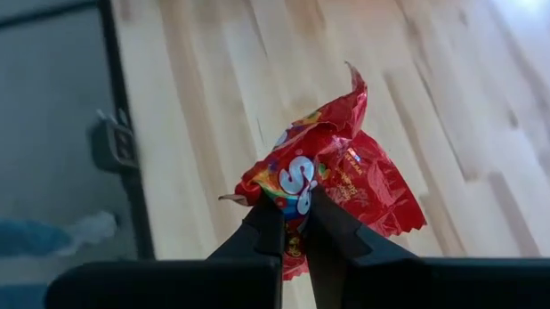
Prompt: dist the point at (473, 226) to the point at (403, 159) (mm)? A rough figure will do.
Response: around 104 mm

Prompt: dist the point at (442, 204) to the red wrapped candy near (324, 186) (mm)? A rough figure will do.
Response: around 291 mm

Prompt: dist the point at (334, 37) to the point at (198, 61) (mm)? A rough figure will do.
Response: around 179 mm

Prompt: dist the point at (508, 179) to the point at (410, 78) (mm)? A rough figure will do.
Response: around 160 mm

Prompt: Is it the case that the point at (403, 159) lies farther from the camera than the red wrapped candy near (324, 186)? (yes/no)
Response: yes

